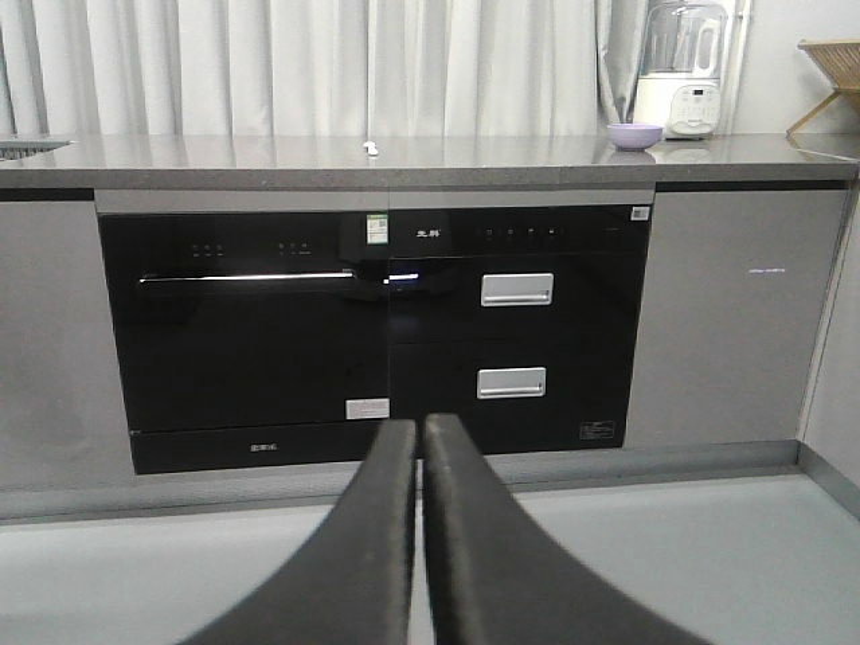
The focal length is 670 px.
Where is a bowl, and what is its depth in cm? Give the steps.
Position in the image: (628, 135)
Edge pixels: (609, 137), (661, 137)
Size in the image = 661 - 609 = 52 px
Physical size: about 12.0 cm
Distance = focal length * physical size / size in the image = 670 * 12.0 / 52 = 154.6 cm
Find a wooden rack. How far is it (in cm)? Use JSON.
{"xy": [837, 57], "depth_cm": 186.0}
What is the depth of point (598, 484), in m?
1.710
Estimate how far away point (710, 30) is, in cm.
180.9
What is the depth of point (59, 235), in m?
1.330
